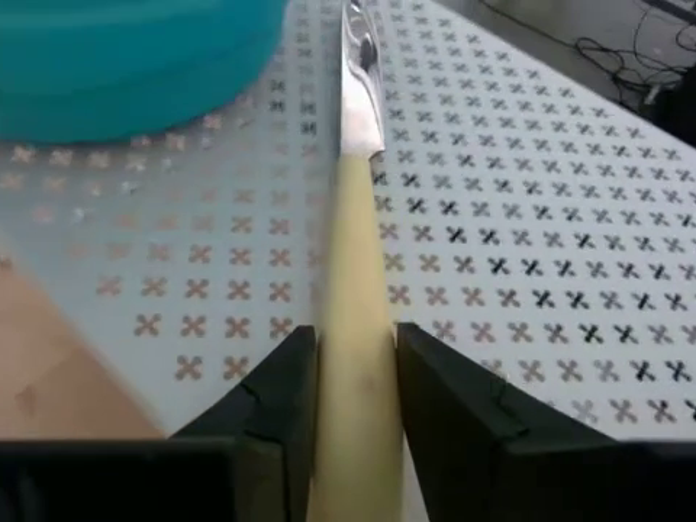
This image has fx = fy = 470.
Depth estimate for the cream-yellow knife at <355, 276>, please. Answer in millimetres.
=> It's about 126 mm away.
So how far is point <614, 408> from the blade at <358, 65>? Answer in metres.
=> About 0.139 m, straight-line.
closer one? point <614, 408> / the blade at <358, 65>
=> Point <614, 408>, I think.
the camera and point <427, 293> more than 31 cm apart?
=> No
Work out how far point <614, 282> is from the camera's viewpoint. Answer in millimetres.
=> Estimated at 154 mm.
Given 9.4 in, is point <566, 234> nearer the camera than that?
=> Yes
